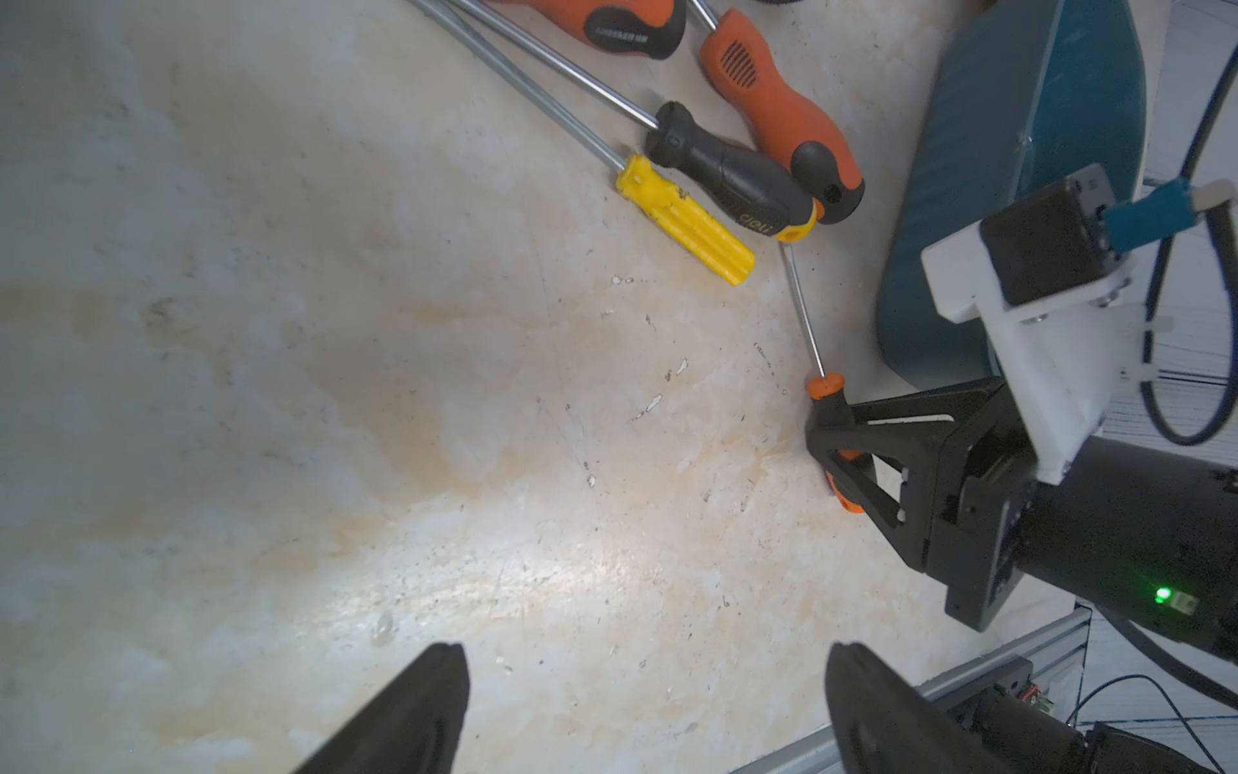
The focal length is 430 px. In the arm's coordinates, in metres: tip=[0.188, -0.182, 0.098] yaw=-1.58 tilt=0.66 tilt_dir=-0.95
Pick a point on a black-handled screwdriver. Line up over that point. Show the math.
Black-handled screwdriver: pixel (745, 181)
Going straight down, the gripper lands at: (514, 527)
Gap right in the picture ≈ 0.094 m
Gap up in the picture ≈ 0.129 m
Picture right, in the arm's axes = (cos(yaw), sin(yaw)) = (cos(-1.58), sin(-1.58)) = (-0.009, -1.000)
Picture up, in the arm's axes = (-sin(yaw), cos(yaw)) = (1.000, -0.009)
Move = gap right * picture right + gap up * picture up = 0.094 * (-0.009, -1.000) + 0.129 * (1.000, -0.009) = (0.128, -0.095) m
Target = tip + move = (0.188, -0.182) + (0.128, -0.095) = (0.316, -0.277) m
Distance to move = sqrt(0.128^2 + (-0.095)^2) = 0.159 m
Lined up before moving (within 0.02 m)? 0.159 >= 0.02, so no
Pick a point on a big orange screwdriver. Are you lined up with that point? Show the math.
Big orange screwdriver: pixel (797, 133)
Going straight down, the gripper lands at: (514, 527)
Gap right in the picture ≈ 0.122 m
Gap up in the picture ≈ 0.152 m
Picture right, in the arm's axes = (cos(yaw), sin(yaw)) = (cos(-1.58), sin(-1.58)) = (-0.009, -1.000)
Picture up, in the arm's axes = (-sin(yaw), cos(yaw)) = (1.000, -0.009)
Move = gap right * picture right + gap up * picture up = 0.122 * (-0.009, -1.000) + 0.152 * (1.000, -0.009) = (0.151, -0.123) m
Target = tip + move = (0.188, -0.182) + (0.151, -0.123) = (0.339, -0.305) m
Distance to move = sqrt(0.151^2 + (-0.123)^2) = 0.195 m
Lined up (within 0.02 m)? 0.195 >= 0.02, so no
